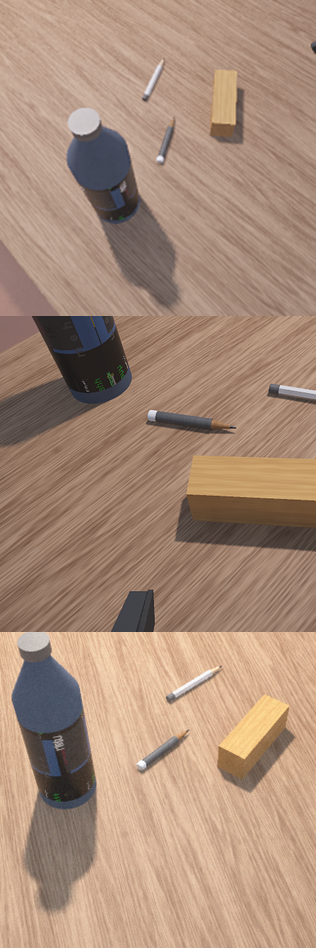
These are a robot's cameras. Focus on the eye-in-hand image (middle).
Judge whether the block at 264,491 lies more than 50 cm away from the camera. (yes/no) No
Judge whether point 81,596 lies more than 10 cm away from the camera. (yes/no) Yes
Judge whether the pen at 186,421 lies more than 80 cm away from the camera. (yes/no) No
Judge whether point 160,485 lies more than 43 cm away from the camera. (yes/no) No
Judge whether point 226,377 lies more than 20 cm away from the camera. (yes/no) Yes
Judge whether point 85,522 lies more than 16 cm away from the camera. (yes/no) Yes
